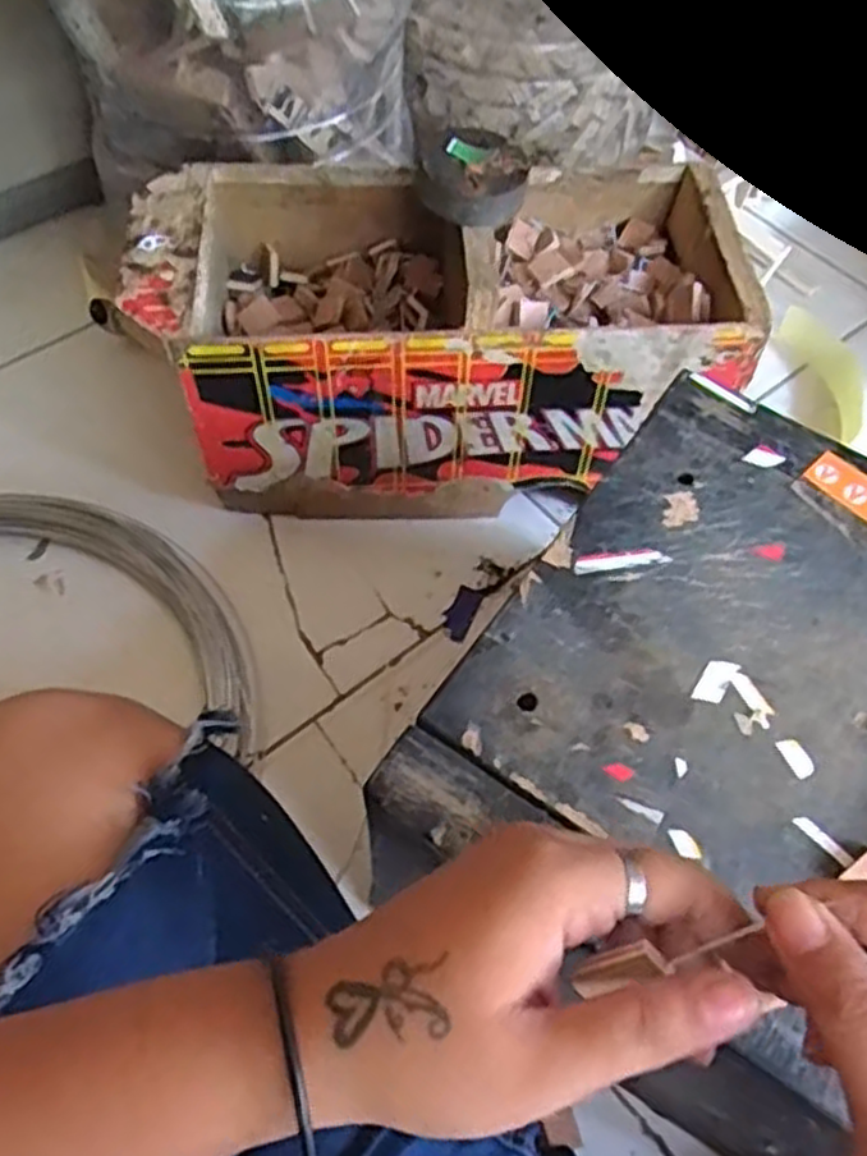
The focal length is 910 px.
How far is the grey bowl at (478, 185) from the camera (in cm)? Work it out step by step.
Opposite edges: (414, 179), (528, 179)
Real span ~ 6.4 cm
Span in the image = 528 - 414 = 114 px
Depth = focal length * real span / span in the image = 910 * 6.4 / 114 = 51.1 cm
